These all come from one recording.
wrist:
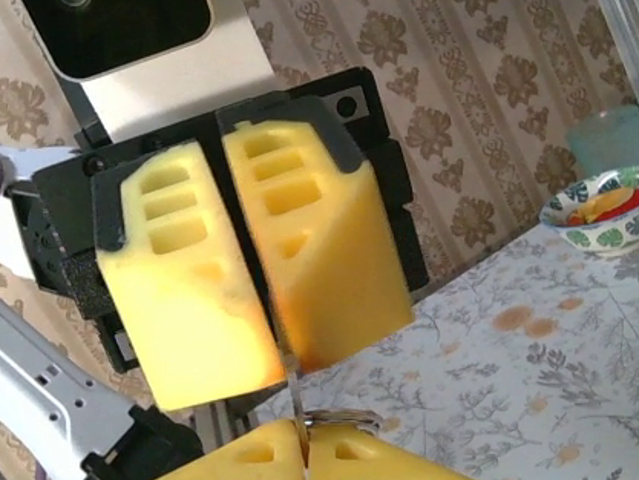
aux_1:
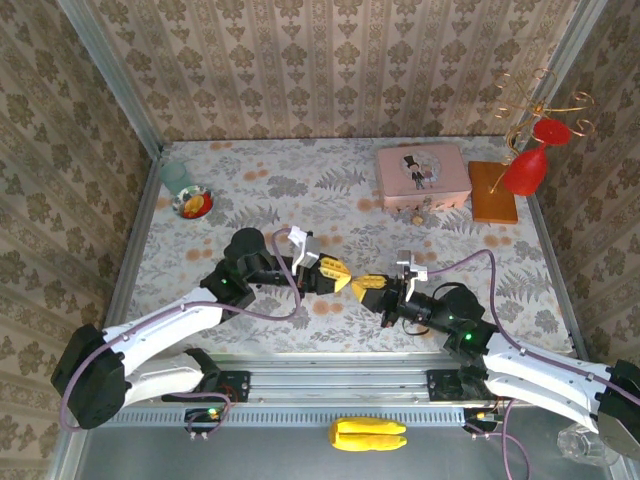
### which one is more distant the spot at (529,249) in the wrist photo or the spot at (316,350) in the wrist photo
The spot at (529,249) in the wrist photo

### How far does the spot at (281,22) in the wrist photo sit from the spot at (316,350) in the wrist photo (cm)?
68.6 cm

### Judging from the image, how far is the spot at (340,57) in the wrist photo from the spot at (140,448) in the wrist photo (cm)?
52.2 cm

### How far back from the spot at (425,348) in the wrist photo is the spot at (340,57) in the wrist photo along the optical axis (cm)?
11.8 cm

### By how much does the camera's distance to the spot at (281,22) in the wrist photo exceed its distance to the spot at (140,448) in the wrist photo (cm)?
31.0 cm

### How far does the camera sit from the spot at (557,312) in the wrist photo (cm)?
56.4 cm

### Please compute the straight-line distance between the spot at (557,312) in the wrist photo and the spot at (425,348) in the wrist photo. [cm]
13.5 cm

